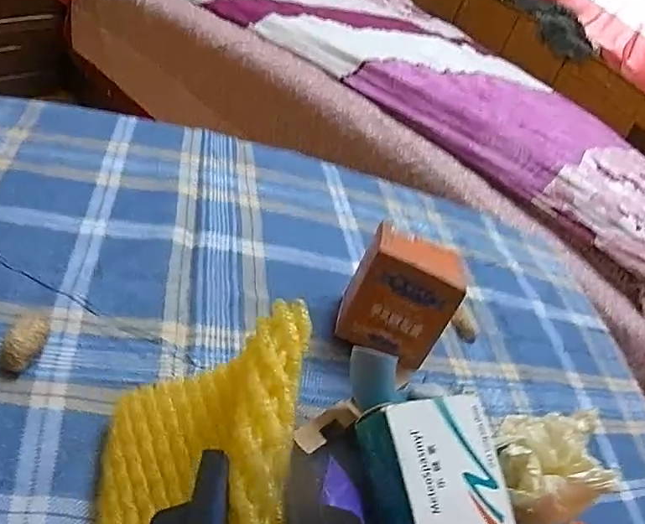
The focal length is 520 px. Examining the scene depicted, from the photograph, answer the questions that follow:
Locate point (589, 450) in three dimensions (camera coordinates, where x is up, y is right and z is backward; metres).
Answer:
(-0.104, 0.161, -0.261)

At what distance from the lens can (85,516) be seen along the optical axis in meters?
0.135

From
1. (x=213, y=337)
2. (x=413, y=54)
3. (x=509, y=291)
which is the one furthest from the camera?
(x=413, y=54)

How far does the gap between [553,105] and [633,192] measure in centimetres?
65.9

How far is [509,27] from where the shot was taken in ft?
9.293

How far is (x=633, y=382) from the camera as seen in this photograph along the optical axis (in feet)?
1.135

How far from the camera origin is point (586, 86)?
2.649 metres

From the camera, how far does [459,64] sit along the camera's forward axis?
4.916ft

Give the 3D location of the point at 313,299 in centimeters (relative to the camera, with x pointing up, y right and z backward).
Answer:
(-1.9, -0.5, -26.2)

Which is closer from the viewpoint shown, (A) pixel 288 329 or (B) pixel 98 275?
(A) pixel 288 329

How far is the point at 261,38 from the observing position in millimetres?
1032

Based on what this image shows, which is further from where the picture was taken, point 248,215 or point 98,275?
point 248,215

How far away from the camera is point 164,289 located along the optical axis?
8.92 inches

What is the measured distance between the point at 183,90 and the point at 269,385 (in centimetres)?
111.6

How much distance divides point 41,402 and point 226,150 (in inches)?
9.15

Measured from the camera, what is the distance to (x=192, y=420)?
13.8 centimetres

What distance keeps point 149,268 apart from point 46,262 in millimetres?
49

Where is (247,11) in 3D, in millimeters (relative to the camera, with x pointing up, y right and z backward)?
(603, -162, -1119)

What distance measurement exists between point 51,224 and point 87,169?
0.058 meters

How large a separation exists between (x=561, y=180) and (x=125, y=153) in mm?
730

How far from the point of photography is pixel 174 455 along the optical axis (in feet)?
0.433

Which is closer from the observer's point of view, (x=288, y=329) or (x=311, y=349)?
(x=288, y=329)

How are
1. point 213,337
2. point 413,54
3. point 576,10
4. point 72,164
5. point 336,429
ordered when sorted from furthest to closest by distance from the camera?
point 576,10
point 413,54
point 72,164
point 213,337
point 336,429
